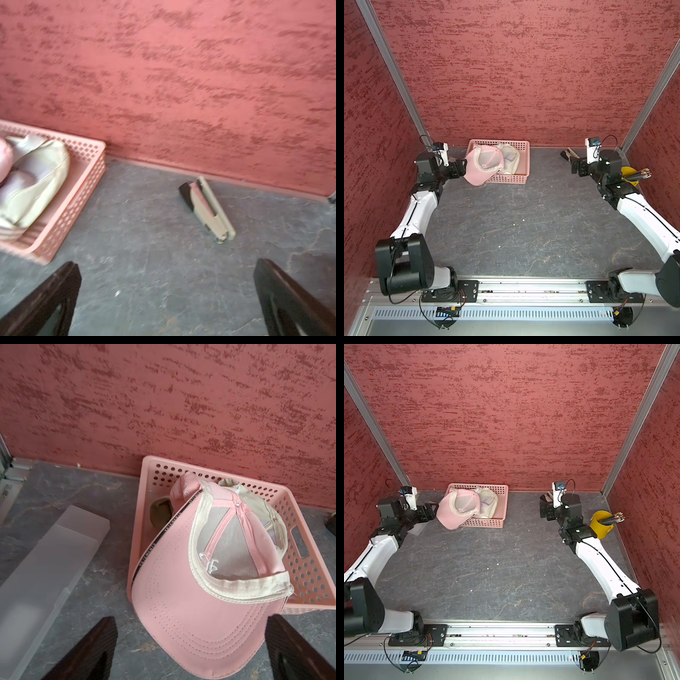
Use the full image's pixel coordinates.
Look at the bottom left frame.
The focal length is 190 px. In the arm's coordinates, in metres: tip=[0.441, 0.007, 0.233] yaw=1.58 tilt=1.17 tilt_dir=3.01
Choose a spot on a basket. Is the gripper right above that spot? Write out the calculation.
Basket: at (311, 583)
Spot straight below the gripper: (140, 661)
Error right in the image ~ 0.292 m
Error up in the image ~ 0.115 m
Image right, in the arm's axes = (cos(yaw), sin(yaw)) = (cos(1.58), sin(1.58)) = (-0.009, 1.000)
Image up, in the arm's axes = (-sin(yaw), cos(yaw)) = (-1.000, -0.009)
Move = error right * image right + error up * image up = 0.292 * (-0.009, 1.000) + 0.115 * (-1.000, -0.009) = (-0.118, 0.291) m
New position = tip + move = (0.441, 0.007) + (-0.118, 0.291) = (0.323, 0.298) m
Length of the move = sqrt((-0.118)**2 + 0.291**2) = 0.314 m
Lined up (within 0.02 m)? 0.314 >= 0.02, so no
